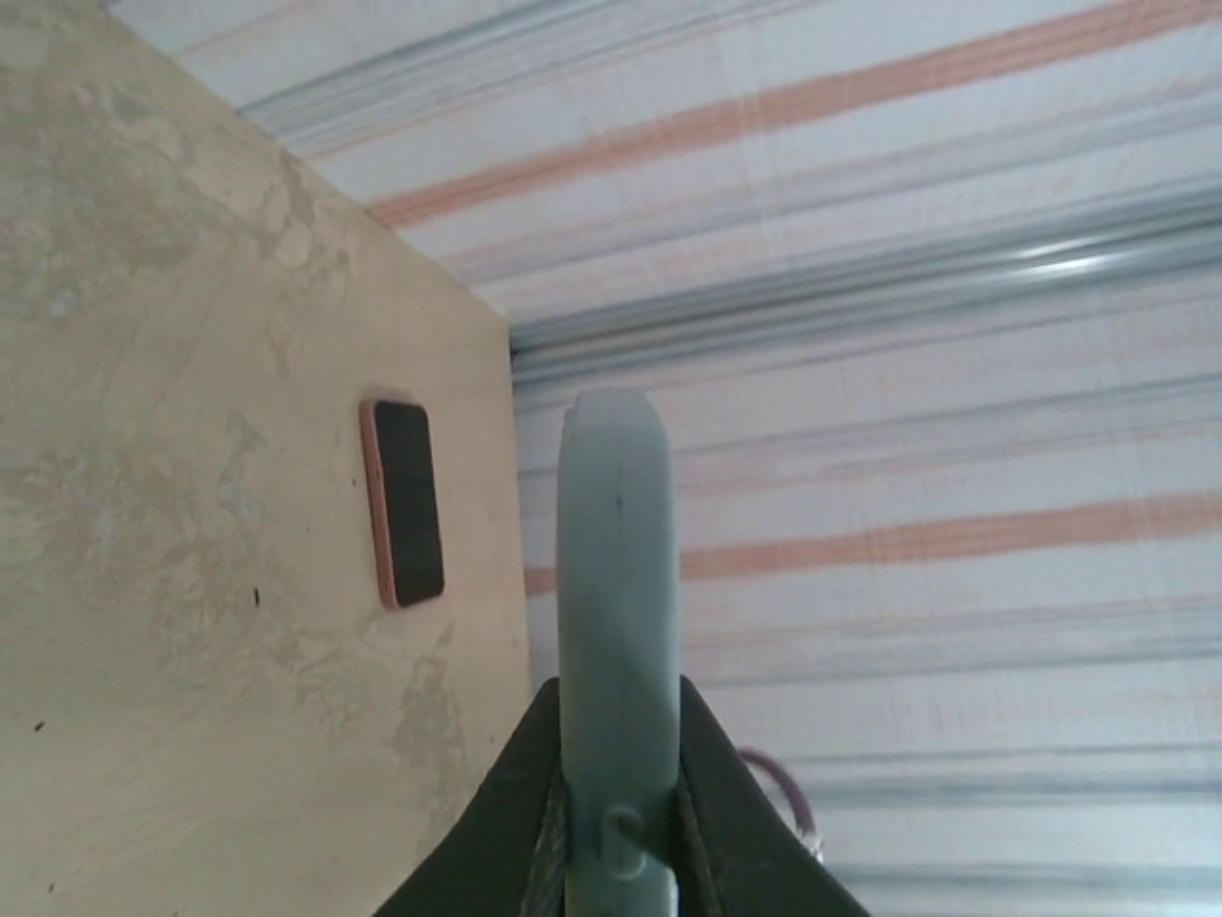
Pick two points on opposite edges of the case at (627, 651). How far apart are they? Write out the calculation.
True size ≈ 1.2 cm
Endpoints: (557, 653), (678, 651)
Size in pixels = √((678 − 557)² + (653 − 651)²) = 121 px
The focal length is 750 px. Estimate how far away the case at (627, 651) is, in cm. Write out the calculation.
Depth = focal length × true size ÷ size in pixels = 750 × 1.2 ÷ 121 = 7.4 cm
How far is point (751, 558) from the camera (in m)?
0.75
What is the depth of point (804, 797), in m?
0.70
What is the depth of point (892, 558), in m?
0.71
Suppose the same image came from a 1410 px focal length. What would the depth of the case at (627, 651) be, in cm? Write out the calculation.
Depth = focal length × true size ÷ size in pixels = 1410 × 1.2 ÷ 121 = 14.0 cm
